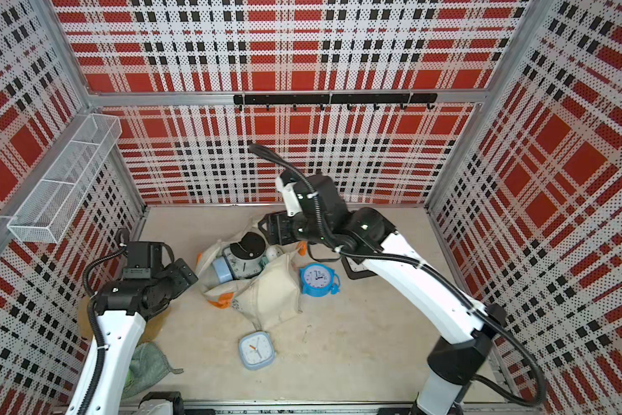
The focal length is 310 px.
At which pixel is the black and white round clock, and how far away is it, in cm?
(249, 248), 92.3 cm
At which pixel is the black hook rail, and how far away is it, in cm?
(348, 99), 88.6 cm
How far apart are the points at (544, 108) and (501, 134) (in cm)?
14.1
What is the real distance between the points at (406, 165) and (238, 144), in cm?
62.3
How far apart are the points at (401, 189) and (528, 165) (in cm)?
44.9
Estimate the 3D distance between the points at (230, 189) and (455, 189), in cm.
84.8
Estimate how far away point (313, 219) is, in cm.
52.3
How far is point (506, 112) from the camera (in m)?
0.876
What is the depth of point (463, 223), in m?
1.066
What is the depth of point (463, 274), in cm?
107.3
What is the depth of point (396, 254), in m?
0.454
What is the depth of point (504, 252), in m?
0.886
